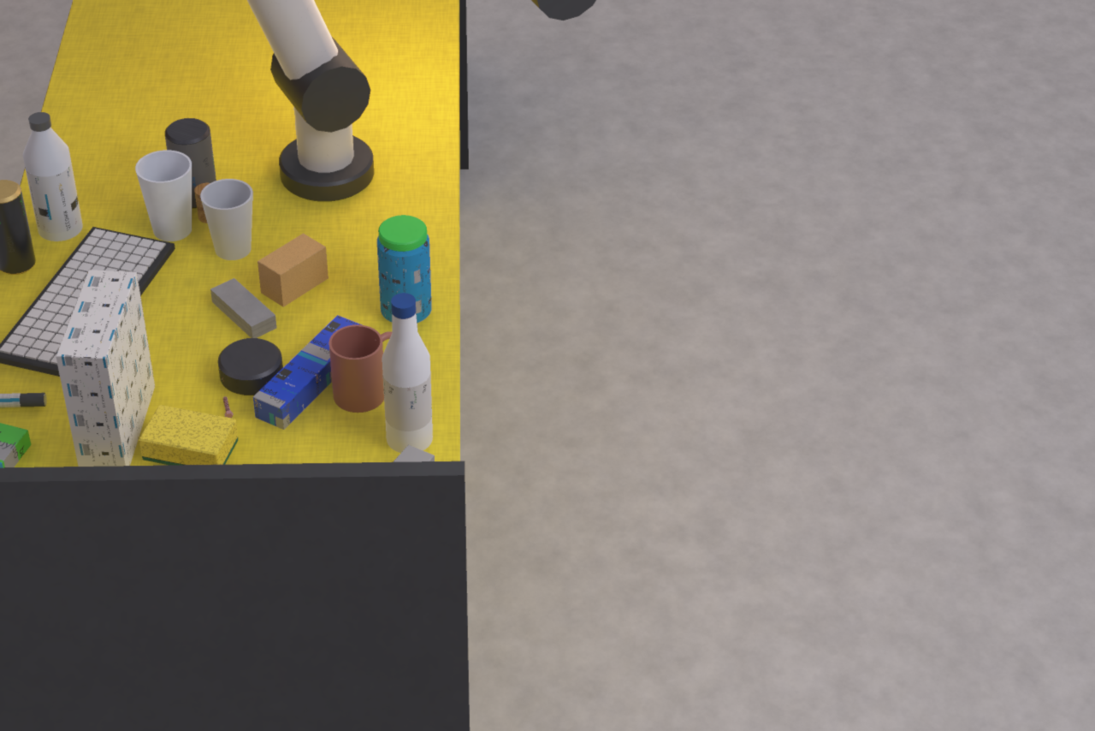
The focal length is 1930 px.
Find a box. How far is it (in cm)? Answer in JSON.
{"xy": [106, 369], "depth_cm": 233.3}
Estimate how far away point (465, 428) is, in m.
3.719
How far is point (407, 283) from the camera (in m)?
2.623
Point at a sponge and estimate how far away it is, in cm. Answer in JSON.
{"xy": [187, 437], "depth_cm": 244.9}
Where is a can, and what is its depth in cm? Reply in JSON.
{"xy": [249, 365], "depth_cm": 255.9}
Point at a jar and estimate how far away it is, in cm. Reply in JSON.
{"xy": [404, 264], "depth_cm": 260.0}
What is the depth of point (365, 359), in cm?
248.6
